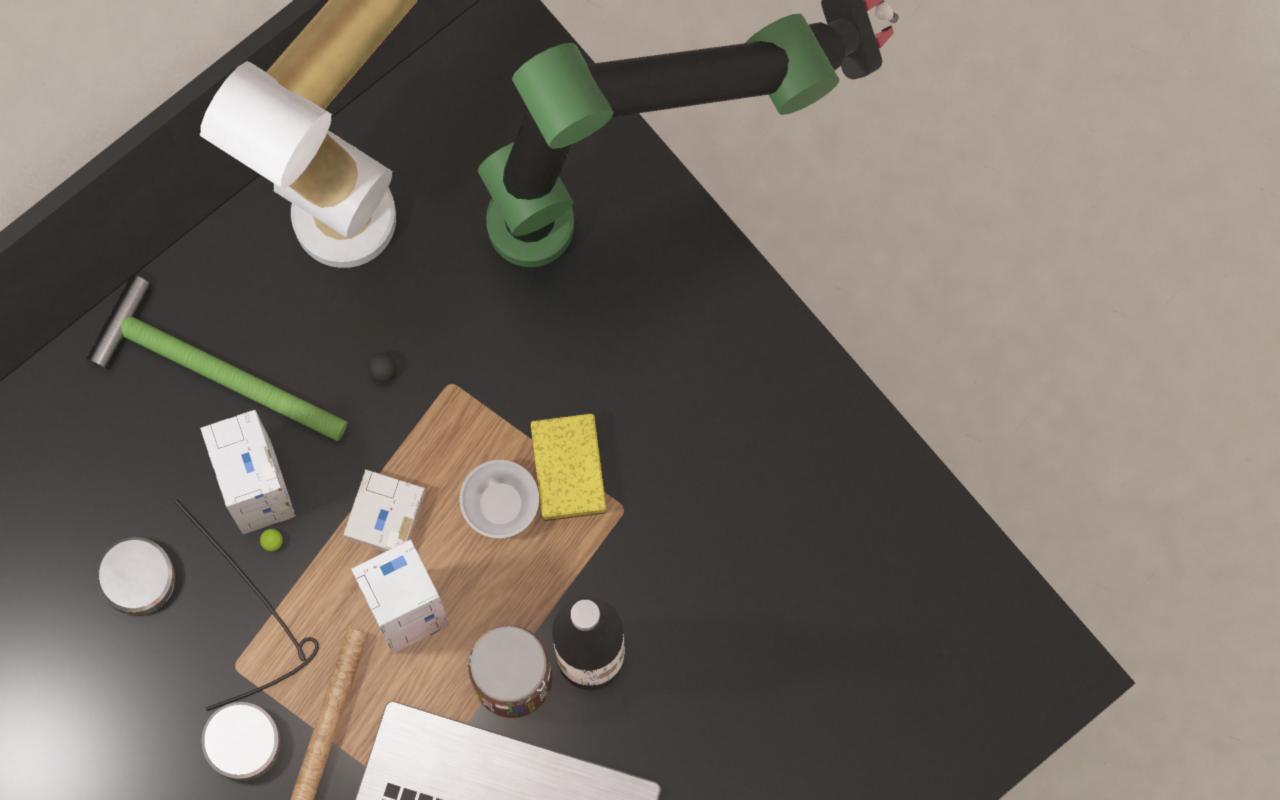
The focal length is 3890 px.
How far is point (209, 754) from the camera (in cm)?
430.3
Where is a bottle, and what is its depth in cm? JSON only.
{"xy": [589, 642], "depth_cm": 413.0}
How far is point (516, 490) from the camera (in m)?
4.39
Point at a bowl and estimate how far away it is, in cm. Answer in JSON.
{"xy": [499, 499], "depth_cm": 439.2}
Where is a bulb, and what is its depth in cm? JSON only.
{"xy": [885, 13], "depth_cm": 438.5}
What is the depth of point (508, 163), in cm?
423.0
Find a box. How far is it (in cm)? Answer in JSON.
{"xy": [248, 472], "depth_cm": 423.1}
